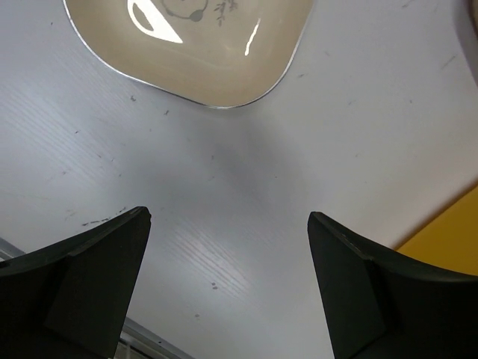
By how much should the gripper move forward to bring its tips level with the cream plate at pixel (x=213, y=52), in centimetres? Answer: 13 centimetres.
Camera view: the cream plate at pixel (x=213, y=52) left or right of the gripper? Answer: It's left for the cream plate at pixel (x=213, y=52).
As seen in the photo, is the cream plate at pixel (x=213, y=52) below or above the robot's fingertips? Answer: The cream plate at pixel (x=213, y=52) appears above the robot's fingertips in the photo.
